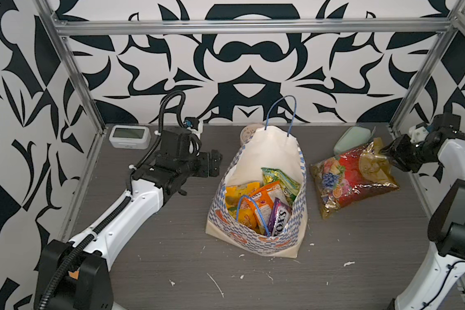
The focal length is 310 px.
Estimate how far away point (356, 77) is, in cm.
112.3
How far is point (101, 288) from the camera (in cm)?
45.1
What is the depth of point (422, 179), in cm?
112.4
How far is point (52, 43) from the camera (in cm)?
97.4
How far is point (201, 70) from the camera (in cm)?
110.4
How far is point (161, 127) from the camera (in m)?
0.650
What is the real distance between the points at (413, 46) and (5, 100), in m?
1.196
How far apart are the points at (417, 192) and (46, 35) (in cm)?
130.7
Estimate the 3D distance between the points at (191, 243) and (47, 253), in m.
0.527
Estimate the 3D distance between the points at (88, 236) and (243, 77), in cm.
81.1
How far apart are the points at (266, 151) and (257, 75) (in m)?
0.337
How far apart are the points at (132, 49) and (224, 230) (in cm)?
65.7
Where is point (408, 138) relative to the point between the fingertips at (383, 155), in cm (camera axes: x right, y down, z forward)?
2.4, -4.6, -9.4
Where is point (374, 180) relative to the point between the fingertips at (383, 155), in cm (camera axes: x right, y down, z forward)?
-5.3, 7.5, -5.8
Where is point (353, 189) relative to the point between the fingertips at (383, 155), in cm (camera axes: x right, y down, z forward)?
-11.0, 10.2, -4.7
